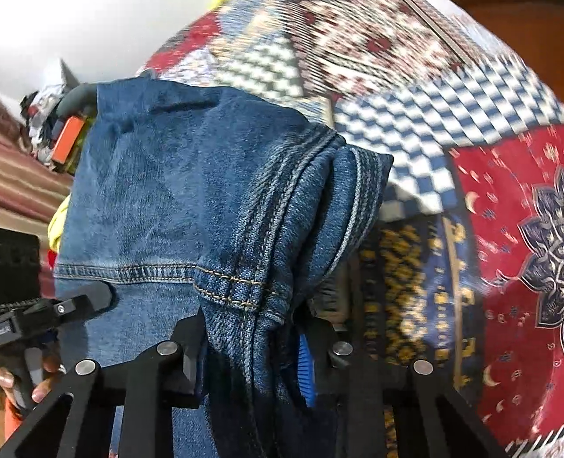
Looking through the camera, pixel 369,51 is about 26.0 centimetres away.
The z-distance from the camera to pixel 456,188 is 15.3 centimetres.
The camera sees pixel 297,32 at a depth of 29.5 centimetres.
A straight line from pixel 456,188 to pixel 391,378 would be 13.8 centimetres long.
